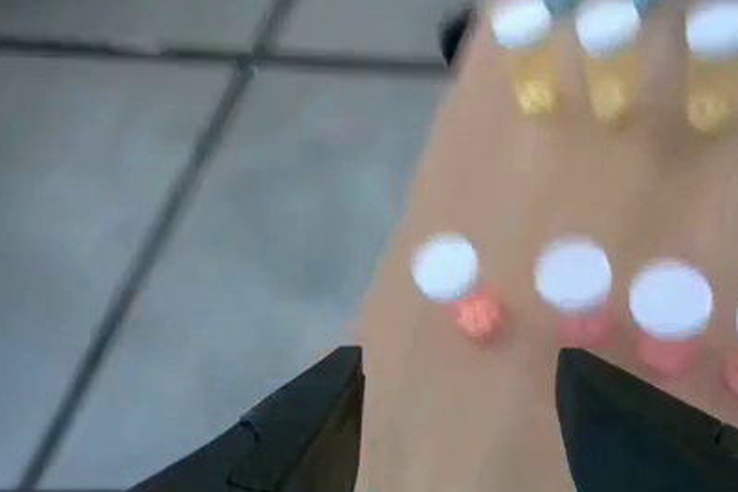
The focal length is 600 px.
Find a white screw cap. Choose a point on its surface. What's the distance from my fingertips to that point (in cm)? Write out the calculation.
Where the fingertips would meet: pixel (472, 376), depth ≈ 11.0 cm
White screw cap: pixel (672, 301), depth ≈ 20.2 cm
Ahead = object depth − fingertip depth = 20.2 − 11.0 = 9.2 cm
Right of the fingertips ≈ 7.7 cm
Down from the fingertips ≈ -0.9 cm
Distance = √(ahead² + right² + down²) = √(9.2² + 7.7² + (-0.9)²) = 12.0 cm
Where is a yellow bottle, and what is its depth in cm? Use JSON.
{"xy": [720, 19], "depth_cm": 24.3}
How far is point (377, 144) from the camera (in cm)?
171.0
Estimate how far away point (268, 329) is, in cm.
156.3
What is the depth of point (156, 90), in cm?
217.8
